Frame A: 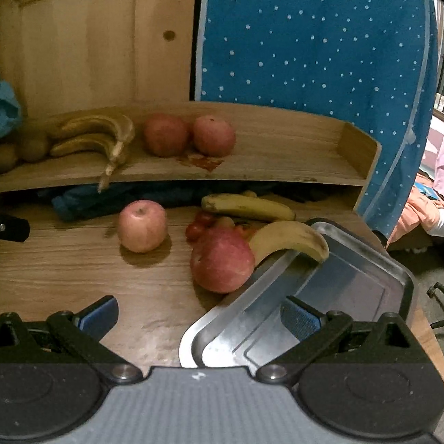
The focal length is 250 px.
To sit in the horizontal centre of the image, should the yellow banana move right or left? Right
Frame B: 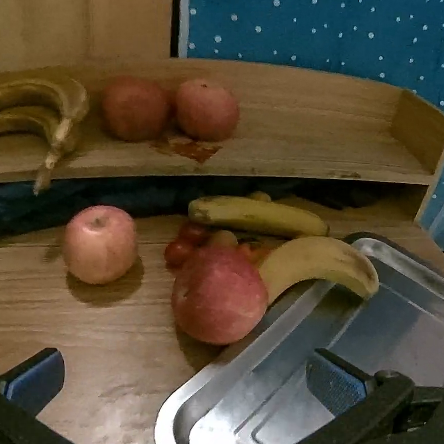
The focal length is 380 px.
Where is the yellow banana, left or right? Left
